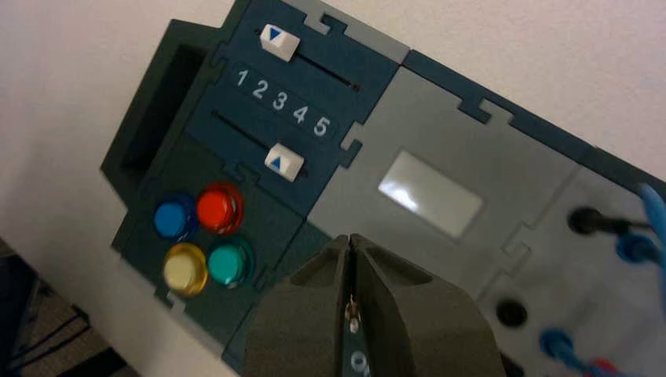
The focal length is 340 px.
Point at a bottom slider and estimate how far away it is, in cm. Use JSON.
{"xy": [283, 162], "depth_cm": 17.9}
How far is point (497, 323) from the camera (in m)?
0.165
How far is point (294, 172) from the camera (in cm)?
18.5
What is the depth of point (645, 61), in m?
0.216
